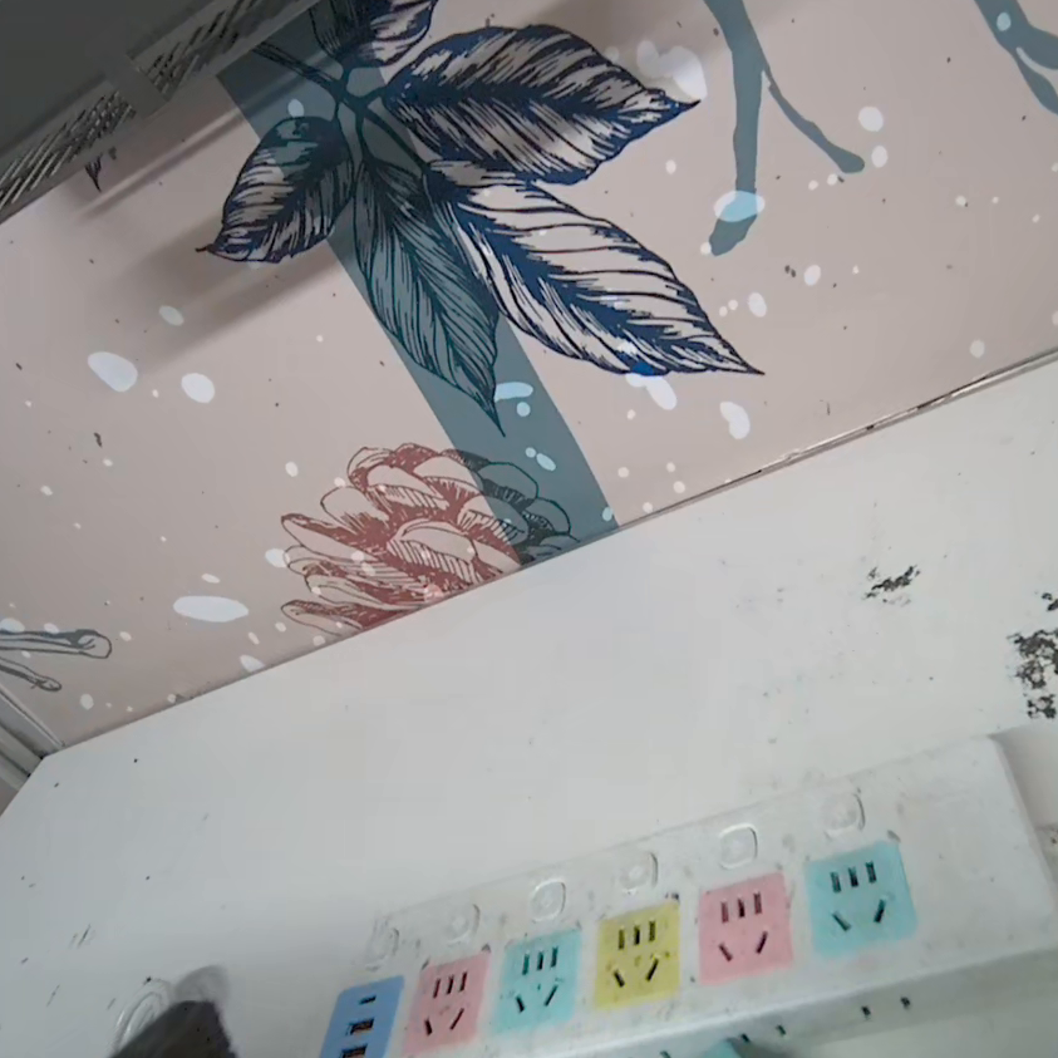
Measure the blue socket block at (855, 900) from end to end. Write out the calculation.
Physical size: about 3.4 cm
Edges: (808, 914), (907, 886)
Apparent size = sqrt((907 - 808)^2 + (914 - 886)^2) = 103 px
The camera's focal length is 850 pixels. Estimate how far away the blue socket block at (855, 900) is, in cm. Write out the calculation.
Depth = focal length * physical size / apparent size = 850 * 3.4 / 103 = 28.1 cm
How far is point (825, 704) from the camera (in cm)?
39.8
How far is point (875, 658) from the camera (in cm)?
40.5
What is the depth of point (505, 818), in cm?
44.2
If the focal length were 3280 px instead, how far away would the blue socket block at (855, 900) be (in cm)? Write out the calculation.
Depth = focal length * physical size / apparent size = 3280 * 3.4 / 103 = 108.3 cm
